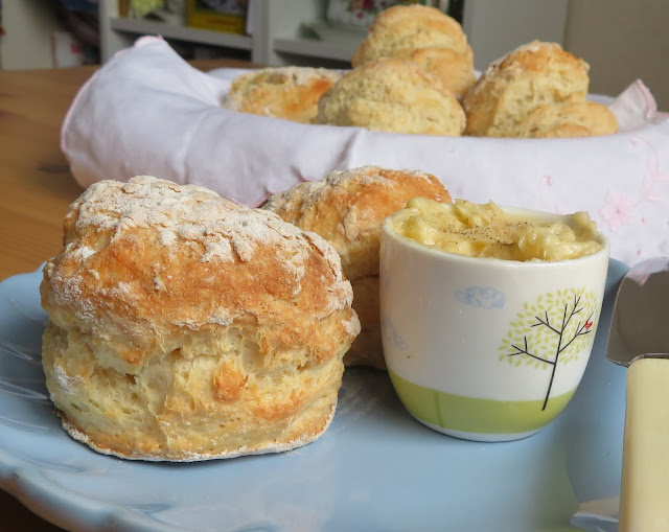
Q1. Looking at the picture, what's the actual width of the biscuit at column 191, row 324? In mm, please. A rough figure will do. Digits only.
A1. 74

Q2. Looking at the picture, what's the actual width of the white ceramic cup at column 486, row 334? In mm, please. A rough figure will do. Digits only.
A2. 60

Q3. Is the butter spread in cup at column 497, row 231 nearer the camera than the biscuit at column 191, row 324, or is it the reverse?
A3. biscuit

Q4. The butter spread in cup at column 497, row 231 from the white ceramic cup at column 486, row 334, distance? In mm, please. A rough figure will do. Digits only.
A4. 32

